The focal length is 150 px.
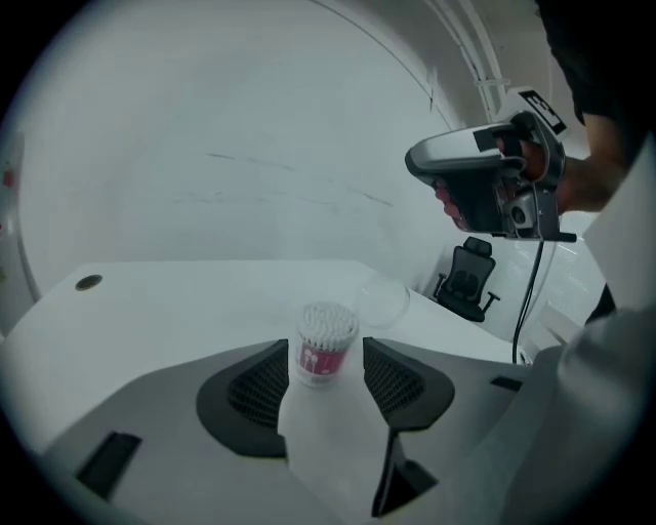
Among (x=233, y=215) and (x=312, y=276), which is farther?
(x=233, y=215)

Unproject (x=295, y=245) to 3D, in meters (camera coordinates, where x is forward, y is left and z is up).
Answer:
(0.691, 0.148, 0.082)

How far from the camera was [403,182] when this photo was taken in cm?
91.7

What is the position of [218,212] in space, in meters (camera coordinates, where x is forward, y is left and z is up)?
(0.481, 0.398, 0.185)

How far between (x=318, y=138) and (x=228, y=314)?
2.344 ft

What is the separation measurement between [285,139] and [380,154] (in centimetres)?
54.4

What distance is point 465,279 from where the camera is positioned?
1382 millimetres

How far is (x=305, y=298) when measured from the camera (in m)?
0.30

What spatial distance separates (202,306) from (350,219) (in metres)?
0.74

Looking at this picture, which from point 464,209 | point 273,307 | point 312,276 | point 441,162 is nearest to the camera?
point 441,162

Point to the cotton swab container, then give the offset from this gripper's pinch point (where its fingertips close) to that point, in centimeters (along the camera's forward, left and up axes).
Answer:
(326,345), offset (-0.3, 0.9, -0.7)

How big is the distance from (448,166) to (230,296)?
338 mm

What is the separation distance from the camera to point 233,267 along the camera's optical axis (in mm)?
353

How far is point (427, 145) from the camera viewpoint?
9.4 cm

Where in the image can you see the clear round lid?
[381, 303]

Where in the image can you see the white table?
(185,307)

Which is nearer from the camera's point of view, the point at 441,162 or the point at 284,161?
the point at 441,162

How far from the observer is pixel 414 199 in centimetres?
104.6

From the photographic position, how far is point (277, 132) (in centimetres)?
47.3

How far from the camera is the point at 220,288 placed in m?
0.26
